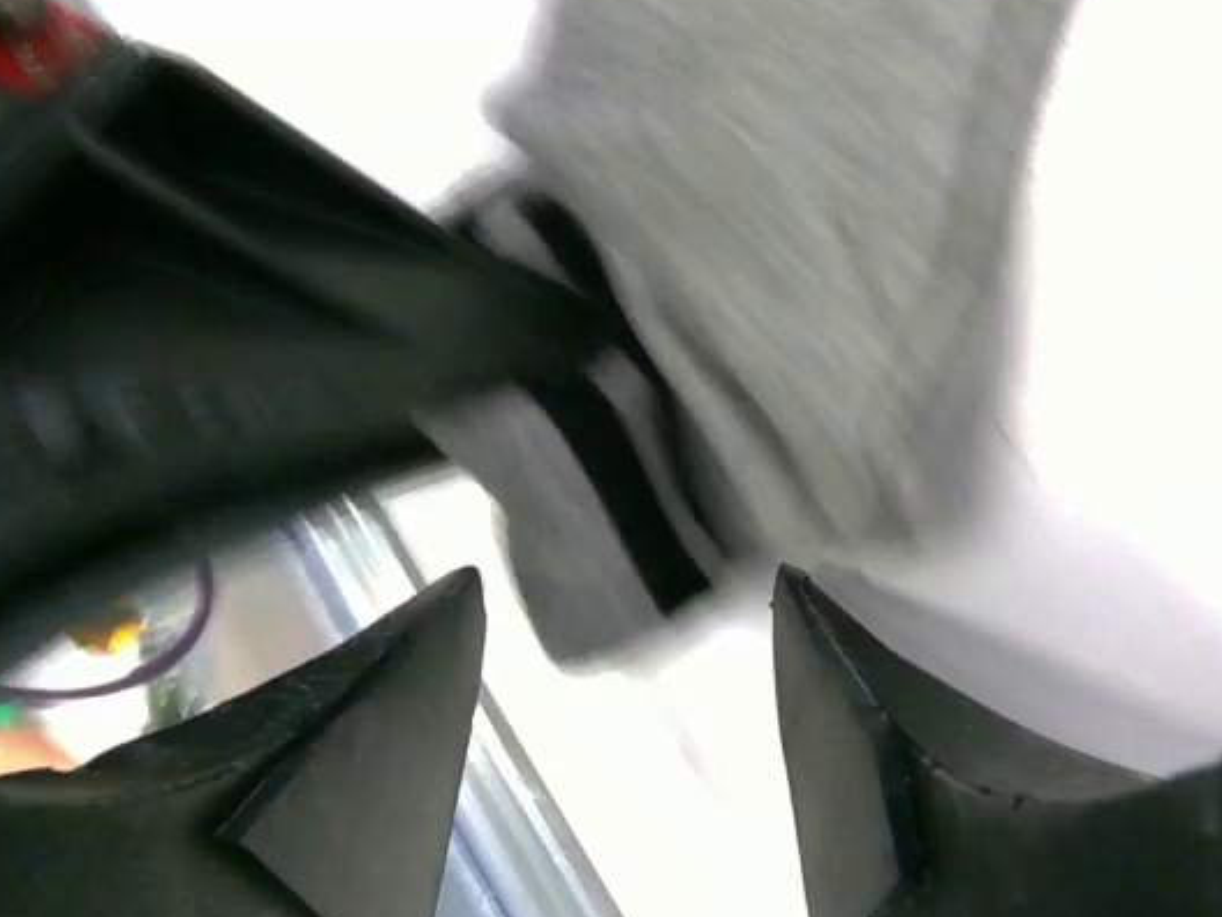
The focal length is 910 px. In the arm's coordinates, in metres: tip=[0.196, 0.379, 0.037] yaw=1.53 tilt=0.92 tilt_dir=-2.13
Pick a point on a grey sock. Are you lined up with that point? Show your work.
Grey sock: at (825, 207)
Going straight down, the gripper lands at: (625, 592)
Gap right in the image ≈ 0.020 m
Gap up in the image ≈ 0.062 m
Image right, in the arm's axes = (cos(yaw), sin(yaw)) = (cos(1.53), sin(1.53)) = (0.041, 0.999)
Image up, in the arm's axes = (-sin(yaw), cos(yaw)) = (-0.999, 0.041)
Move = gap right · image right + gap up · image up = 0.020 · (0.041, 0.999) + 0.062 · (-0.999, 0.041) = (-0.061, 0.023) m
Target = tip + move = (0.196, 0.379) + (-0.061, 0.023) = (0.135, 0.402) m
Distance to move = √((-0.061)² + 0.023²) = 0.065 m
Lined up (within 0.02 m)? 0.065 ≥ 0.02, so no
